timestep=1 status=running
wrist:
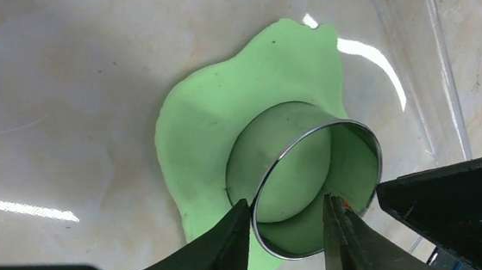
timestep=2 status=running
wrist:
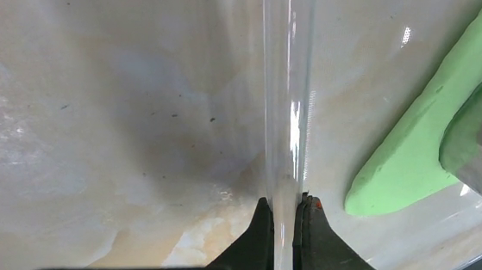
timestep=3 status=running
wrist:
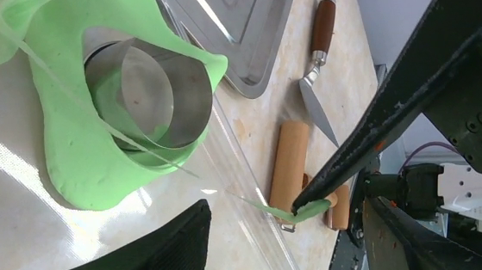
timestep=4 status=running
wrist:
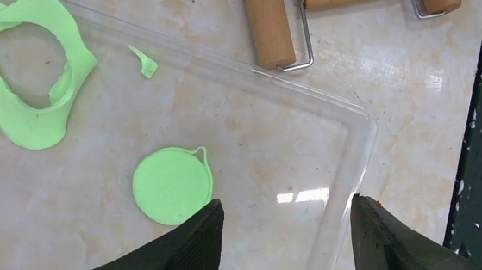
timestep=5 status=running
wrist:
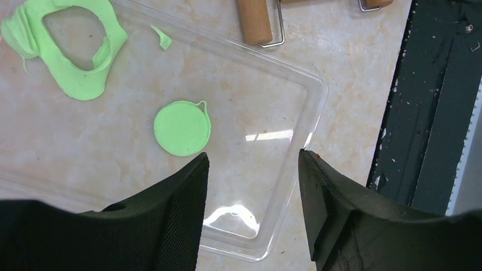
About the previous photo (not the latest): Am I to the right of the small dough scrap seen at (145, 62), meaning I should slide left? yes
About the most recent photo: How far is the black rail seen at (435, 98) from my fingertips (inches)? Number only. 12.4
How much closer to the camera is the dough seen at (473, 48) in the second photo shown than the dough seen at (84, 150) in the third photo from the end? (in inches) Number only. 1.8
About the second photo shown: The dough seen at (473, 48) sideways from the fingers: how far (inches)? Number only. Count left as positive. -2.8
